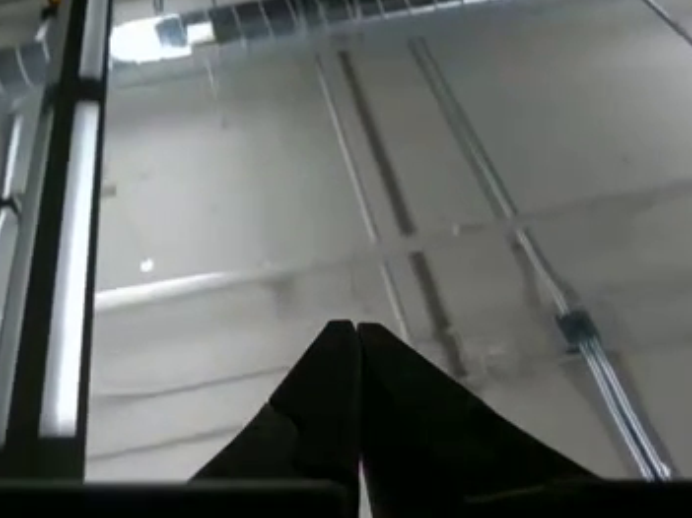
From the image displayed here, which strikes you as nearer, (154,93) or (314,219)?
(314,219)

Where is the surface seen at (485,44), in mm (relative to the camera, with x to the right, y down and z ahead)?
(548, -850, 2550)

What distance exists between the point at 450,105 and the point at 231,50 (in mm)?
876

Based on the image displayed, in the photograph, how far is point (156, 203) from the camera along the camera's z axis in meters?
2.247

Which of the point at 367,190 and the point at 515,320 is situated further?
the point at 367,190

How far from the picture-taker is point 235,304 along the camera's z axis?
206.0 cm

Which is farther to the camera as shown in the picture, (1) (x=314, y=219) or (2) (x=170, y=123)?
(2) (x=170, y=123)

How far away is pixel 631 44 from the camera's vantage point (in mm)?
2519

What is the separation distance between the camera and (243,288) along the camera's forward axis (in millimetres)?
2087

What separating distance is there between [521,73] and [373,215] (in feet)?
2.752

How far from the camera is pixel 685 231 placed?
2097 mm

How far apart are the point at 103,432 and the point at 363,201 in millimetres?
1110

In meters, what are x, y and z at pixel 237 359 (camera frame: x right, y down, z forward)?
(-0.337, 0.308, 1.972)

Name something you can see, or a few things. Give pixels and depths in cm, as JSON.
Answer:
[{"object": "ceiling", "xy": [564, 134], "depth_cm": 228.8}]

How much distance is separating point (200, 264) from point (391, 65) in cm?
112.1

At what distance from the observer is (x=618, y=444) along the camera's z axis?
180.3 cm

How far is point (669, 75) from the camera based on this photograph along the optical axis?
2.424 metres

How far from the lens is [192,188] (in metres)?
2.285
